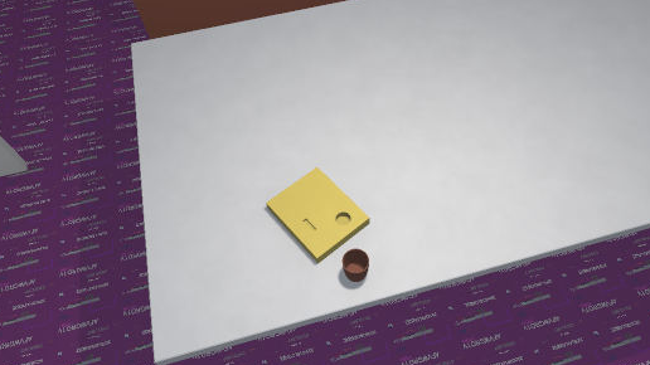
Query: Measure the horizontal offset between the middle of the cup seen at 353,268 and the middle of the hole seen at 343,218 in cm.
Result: 10.9
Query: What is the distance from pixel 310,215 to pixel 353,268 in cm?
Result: 13.9
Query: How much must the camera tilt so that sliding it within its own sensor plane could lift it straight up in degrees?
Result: 56
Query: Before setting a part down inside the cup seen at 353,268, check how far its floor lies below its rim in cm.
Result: 5.0
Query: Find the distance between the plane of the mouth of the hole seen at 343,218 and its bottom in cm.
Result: 1.7
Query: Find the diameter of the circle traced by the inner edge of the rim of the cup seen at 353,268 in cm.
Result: 4.7
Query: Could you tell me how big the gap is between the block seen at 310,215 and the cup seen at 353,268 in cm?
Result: 3.9
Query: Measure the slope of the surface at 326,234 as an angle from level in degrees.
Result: 0
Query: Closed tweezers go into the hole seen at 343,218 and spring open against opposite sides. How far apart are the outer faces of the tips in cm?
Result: 3.1
